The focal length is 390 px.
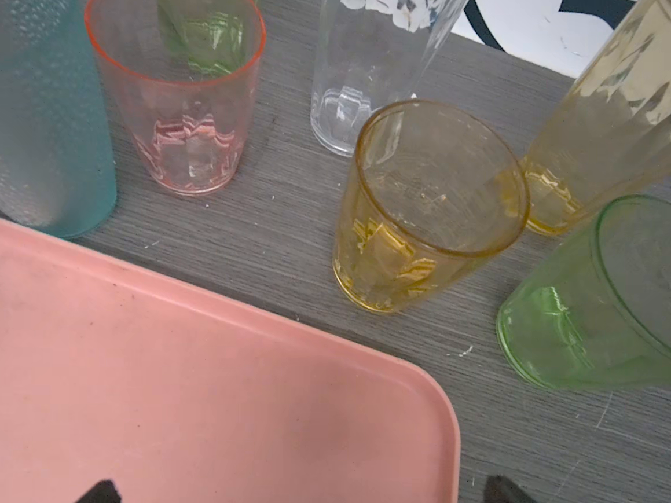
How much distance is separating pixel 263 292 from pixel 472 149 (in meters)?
0.137

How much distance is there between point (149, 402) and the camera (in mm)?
185

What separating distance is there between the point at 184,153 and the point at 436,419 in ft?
0.639

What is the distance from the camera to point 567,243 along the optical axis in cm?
20.6

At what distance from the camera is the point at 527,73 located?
0.408 meters

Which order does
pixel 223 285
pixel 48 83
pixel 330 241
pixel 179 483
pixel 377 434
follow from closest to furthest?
pixel 48 83 < pixel 179 483 < pixel 377 434 < pixel 223 285 < pixel 330 241

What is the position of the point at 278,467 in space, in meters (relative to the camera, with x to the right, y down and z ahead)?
(-0.029, 0.101, 0.187)

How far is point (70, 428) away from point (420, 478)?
175 mm

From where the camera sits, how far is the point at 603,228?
7.76 inches

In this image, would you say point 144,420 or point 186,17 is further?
point 186,17

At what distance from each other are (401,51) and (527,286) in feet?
0.478

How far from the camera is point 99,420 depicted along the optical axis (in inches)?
6.94

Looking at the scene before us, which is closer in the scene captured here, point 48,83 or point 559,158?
point 48,83

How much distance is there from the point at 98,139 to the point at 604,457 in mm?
325

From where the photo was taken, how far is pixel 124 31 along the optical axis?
0.663 feet

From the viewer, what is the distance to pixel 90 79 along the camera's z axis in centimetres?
16.6

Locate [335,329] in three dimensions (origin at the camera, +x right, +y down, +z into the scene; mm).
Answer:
(-1, 45, 232)

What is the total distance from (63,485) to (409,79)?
0.900 feet

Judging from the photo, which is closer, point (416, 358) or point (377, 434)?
point (377, 434)

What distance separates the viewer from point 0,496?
153 millimetres

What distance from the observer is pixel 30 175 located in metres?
0.165

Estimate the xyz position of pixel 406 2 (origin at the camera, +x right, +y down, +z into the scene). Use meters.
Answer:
(0.035, -0.118, 0.207)

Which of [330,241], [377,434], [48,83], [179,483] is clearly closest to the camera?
[48,83]
